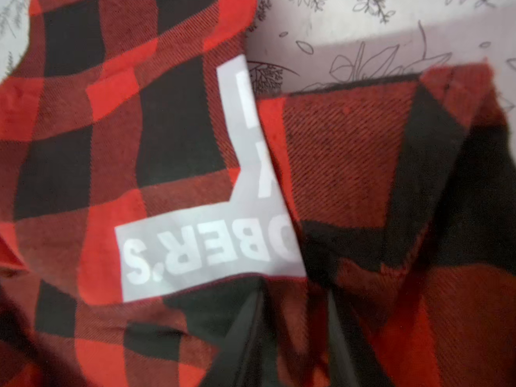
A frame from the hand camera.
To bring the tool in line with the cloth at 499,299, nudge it right.
